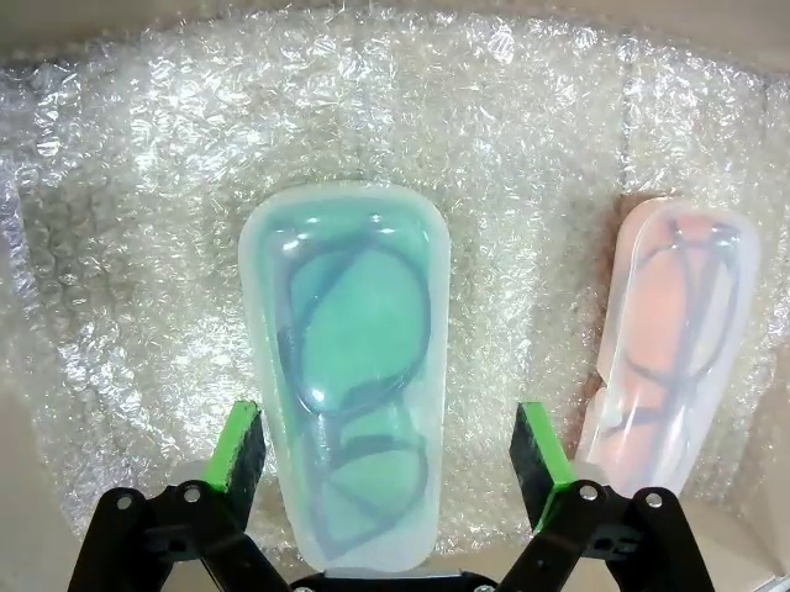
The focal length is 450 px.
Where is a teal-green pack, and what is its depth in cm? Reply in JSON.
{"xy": [349, 371], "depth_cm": 14.5}
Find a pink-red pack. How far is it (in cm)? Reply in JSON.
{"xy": [673, 339], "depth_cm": 14.6}
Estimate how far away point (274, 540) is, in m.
0.201
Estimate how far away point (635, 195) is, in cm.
14.9
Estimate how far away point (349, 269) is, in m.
0.133
